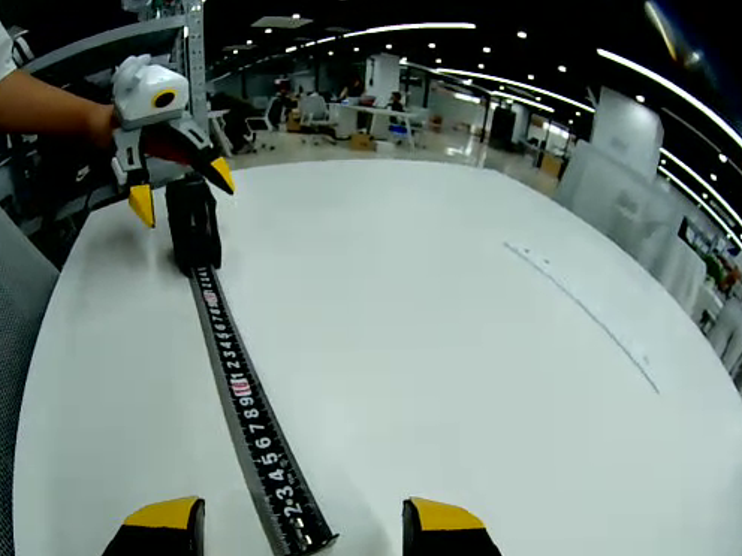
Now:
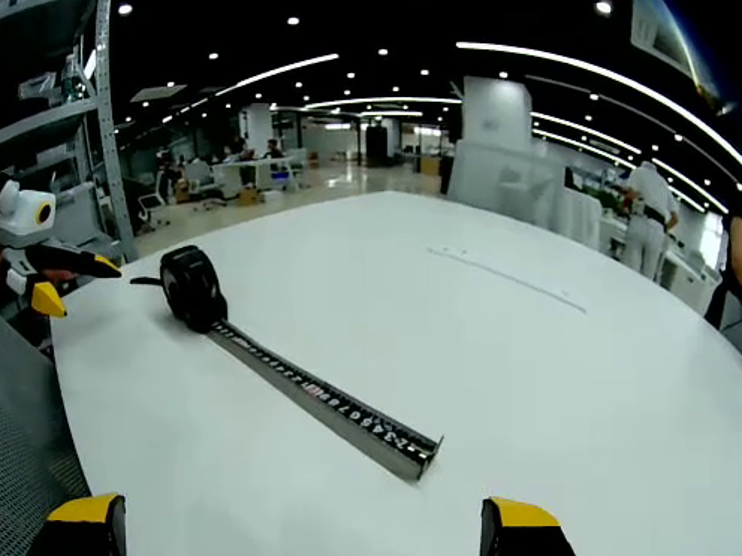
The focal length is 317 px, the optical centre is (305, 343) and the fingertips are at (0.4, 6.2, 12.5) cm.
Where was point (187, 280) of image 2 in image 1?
[179, 215]
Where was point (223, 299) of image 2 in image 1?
[219, 243]
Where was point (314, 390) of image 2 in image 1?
[241, 388]
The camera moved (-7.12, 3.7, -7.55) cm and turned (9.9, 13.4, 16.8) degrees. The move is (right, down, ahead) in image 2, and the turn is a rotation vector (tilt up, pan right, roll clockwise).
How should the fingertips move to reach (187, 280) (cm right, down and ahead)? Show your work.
Match in image 1: (179, 215)
Lens distortion: too large to triangulate
Depth by eye: about 30.7 cm
Right of the camera: about -12.1 cm
Down from the camera: about -6.5 cm
From the fingertips = (right, down, depth) - fingertips = (-12.1, -6.5, 30.7) - (0.4, 6.2, 12.5) = (-12.5, -12.7, 18.2) cm
Would closing now pinch that exact spot? no
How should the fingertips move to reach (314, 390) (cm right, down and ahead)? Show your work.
Match in image 1: (241, 388)
Lens distortion: small
Without the rotation = (241, 388) rotated by (-9.9, -13.4, -16.8) degrees = (181, 482)
Shift in x = 181 - 314 = -133 px
Pixels from centre = 181 - 305 = -124 px
Depth = (focal length * move right - pixels from centre * move ahead) / shift = (317 * (-7.12) - (-124) * (-7.55)) / (-133) = (-2257.04 - 936.2) / (-133) = -3193.24 / (-133) = 24.0 cm
Right of the camera = (x - centre x) * depth / focal length = (314 - 305) * 24.0 / 317 = 0.7 cm
Down from the camera = (y - centre y) * depth / focal length = (390 - 343) * 24.0 / 317 = 3.6 cm
From the fingertips = (right, down, depth) - fingertips = (0.7, 3.6, 24.0) - (0.4, 6.2, 12.5) = (0.3, -2.6, 11.5) cm
Would closing now pinch that exact spot? no
